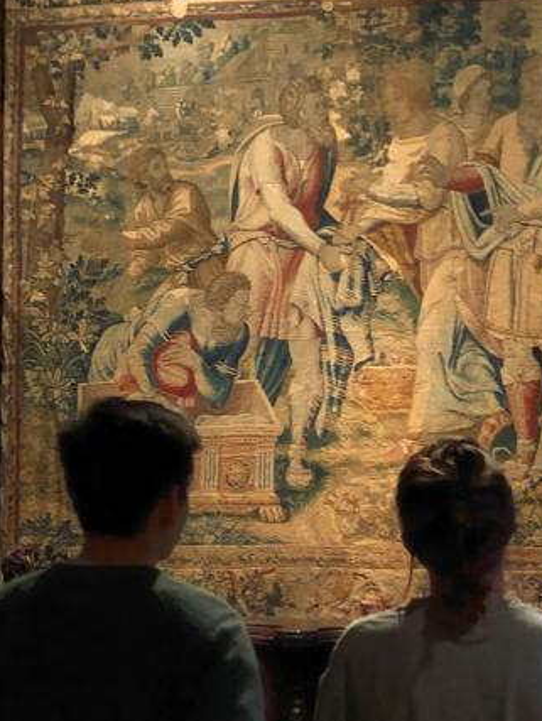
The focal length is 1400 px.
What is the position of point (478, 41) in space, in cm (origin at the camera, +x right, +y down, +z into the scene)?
(93, -142, 631)

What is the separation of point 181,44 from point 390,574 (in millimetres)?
2681

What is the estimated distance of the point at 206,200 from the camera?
6.56m

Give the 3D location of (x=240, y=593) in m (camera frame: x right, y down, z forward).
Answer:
(-0.14, 1.05, 6.23)

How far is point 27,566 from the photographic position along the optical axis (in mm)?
6320

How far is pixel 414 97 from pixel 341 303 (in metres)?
0.98

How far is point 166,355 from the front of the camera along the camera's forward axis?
651 centimetres

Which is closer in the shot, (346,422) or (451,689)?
(451,689)

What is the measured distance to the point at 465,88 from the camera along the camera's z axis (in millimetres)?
6299

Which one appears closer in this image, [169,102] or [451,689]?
[451,689]

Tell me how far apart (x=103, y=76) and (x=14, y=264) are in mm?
994

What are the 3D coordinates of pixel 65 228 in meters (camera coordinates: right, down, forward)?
(-0.98, -0.62, 6.71)

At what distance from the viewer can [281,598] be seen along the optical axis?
6194mm

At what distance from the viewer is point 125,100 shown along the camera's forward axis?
6.74 metres

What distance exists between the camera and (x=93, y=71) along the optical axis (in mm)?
6794

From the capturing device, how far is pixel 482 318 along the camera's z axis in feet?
20.1

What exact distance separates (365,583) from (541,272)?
1.56 m

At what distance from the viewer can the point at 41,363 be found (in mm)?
6649

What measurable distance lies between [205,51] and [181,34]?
155 mm

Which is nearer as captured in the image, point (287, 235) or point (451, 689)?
point (451, 689)

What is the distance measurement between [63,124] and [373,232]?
163 centimetres
